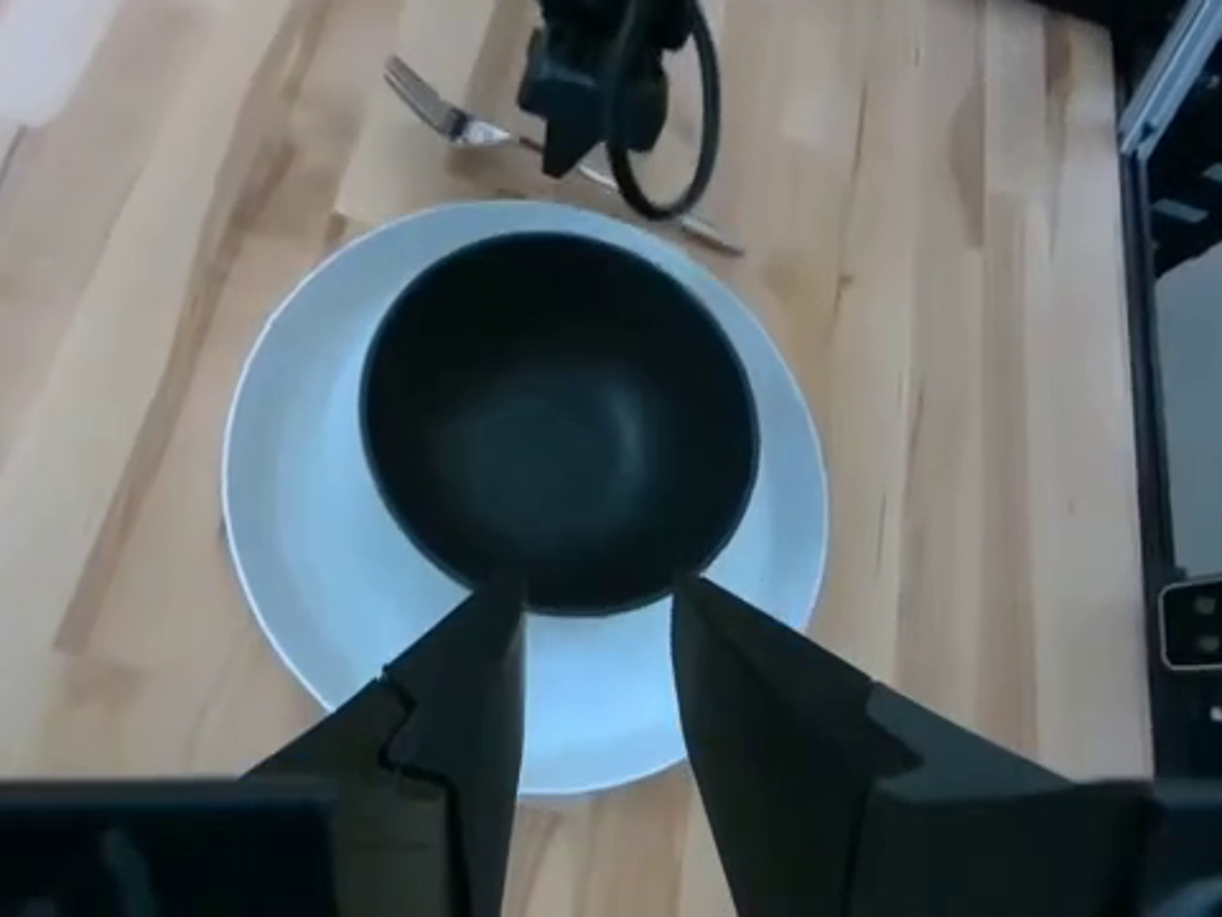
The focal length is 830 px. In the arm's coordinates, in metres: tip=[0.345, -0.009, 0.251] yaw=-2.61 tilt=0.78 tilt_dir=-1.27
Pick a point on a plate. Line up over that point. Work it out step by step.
Plate: at (347, 594)
Where the gripper would land: (420, 753)
Offset right in the image ≈ -0.034 m
Offset up in the image ≈ 0.059 m
Image right, in the arm's axes = (cos(yaw), sin(yaw)) = (cos(-2.61), sin(-2.61)) = (-0.862, -0.507)
Image up, in the arm's axes = (-sin(yaw), cos(yaw)) = (0.507, -0.862)
Move = offset right × image right + offset up × image up = -0.034 × (-0.862, -0.507) + 0.059 × (0.507, -0.862) = (0.059, -0.034) m
Goal = tip + move = (0.345, -0.009) + (0.059, -0.034) = (0.404, -0.043) m
Length of the move = √(0.059² + (-0.034)²) = 0.068 m
Lined up before moving (within 0.02 m)? 0.068 ≥ 0.02, so no
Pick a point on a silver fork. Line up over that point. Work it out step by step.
Silver fork: at (464, 128)
Where the gripper would land: (420, 753)
Offset right in the image ≈ 0.004 m
Offset up in the image ≈ 0.302 m
Image right, in the arm's axes = (cos(yaw), sin(yaw)) = (cos(-2.61), sin(-2.61)) = (-0.862, -0.507)
Image up, in the arm's axes = (-sin(yaw), cos(yaw)) = (0.507, -0.862)
Move = offset right × image right + offset up × image up = 0.004 × (-0.862, -0.507) + 0.302 × (0.507, -0.862) = (0.150, -0.262) m
Goal = tip + move = (0.345, -0.009) + (0.150, -0.262) = (0.495, -0.271) m
Length of the move = √(0.150² + (-0.262)²) = 0.302 m
Lined up before moving (within 0.02 m)? 0.302 ≥ 0.02, so no
